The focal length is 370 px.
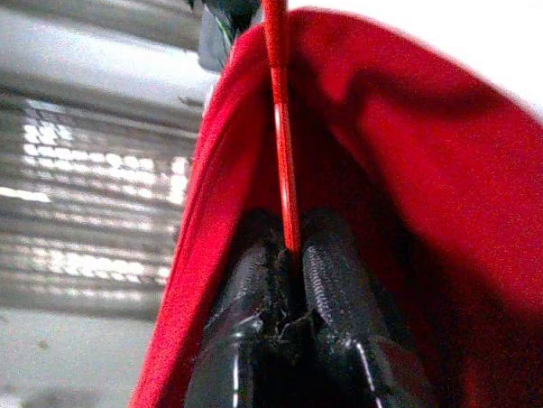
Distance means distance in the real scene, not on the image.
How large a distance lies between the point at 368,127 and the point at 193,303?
6.9cm

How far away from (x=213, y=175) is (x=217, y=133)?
0.036ft

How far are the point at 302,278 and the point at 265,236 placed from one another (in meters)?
0.012

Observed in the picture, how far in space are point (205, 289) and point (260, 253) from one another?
0.042ft

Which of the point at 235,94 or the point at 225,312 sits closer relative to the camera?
the point at 225,312

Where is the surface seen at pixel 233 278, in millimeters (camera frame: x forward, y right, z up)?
(68, -7, -14)

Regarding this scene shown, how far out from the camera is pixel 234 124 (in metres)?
0.090

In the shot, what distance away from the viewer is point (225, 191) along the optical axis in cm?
8.5

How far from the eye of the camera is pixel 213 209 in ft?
0.270

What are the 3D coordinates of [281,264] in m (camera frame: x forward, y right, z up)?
(0.070, 0.002, -0.012)

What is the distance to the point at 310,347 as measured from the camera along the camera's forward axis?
61mm

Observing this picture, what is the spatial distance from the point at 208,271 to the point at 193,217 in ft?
0.052

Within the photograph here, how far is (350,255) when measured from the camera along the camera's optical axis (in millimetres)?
71

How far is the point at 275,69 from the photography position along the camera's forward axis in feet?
0.278

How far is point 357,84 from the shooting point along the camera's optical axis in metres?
0.103

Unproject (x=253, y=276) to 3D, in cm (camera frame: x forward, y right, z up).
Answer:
(6.6, -0.3, -1.3)

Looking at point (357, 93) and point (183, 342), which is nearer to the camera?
point (183, 342)

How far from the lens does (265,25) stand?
3.22 inches

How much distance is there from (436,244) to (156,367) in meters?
0.076

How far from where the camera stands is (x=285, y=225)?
0.255ft

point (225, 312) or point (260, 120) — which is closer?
point (225, 312)
